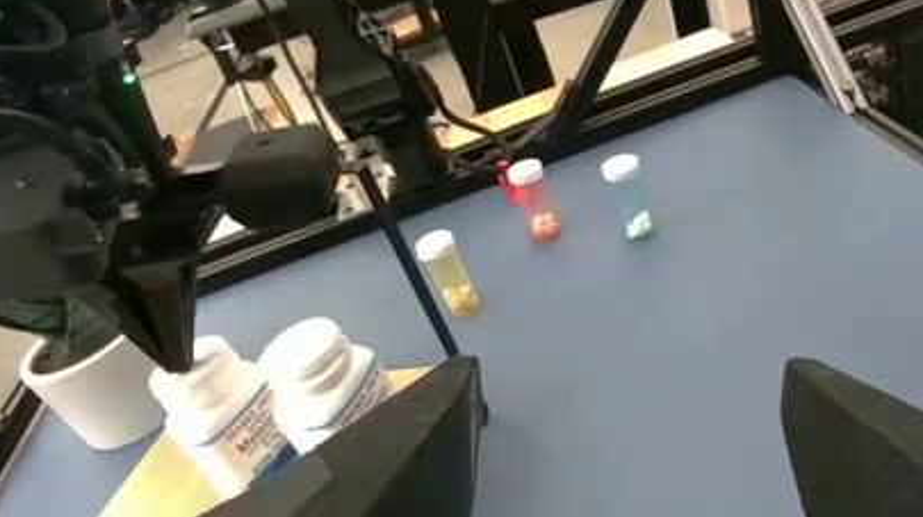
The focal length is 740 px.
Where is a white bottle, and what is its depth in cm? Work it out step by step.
Pixel: (329, 381)
Edge pixels: (275, 406), (362, 347)
Span in pixels = sqrt((362 - 275)^2 + (406 - 347)^2) = 105 px
True span ≈ 4.7 cm
Distance from the camera = focal length * true span / span in pixels = 740 * 4.7 / 105 = 33.1 cm
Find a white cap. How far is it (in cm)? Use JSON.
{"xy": [623, 165], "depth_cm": 53.4}
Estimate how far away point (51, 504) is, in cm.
51.2
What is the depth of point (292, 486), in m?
0.066
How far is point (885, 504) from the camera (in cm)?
7.8
